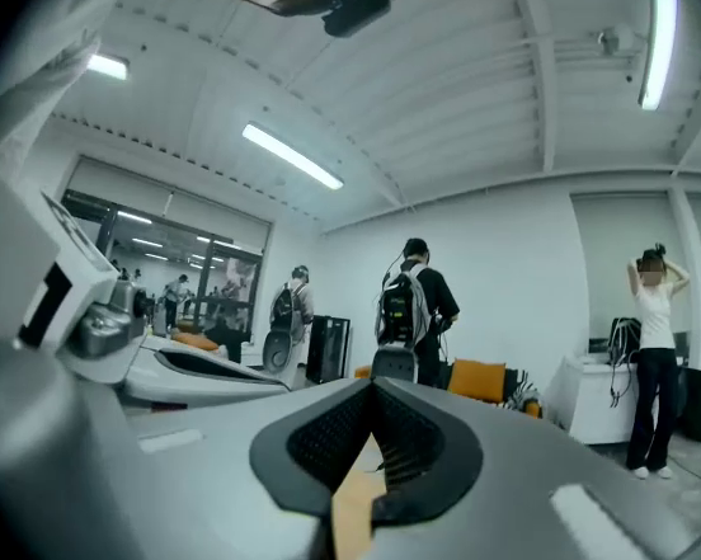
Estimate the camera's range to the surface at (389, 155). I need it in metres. I'd say 1.925m.
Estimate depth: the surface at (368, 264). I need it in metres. Its depth is about 2.949m.
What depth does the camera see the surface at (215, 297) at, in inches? Maybe 109.7in.
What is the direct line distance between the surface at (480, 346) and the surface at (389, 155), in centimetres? Just about 231.5cm.
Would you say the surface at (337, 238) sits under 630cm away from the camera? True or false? true
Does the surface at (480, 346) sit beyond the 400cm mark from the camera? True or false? false
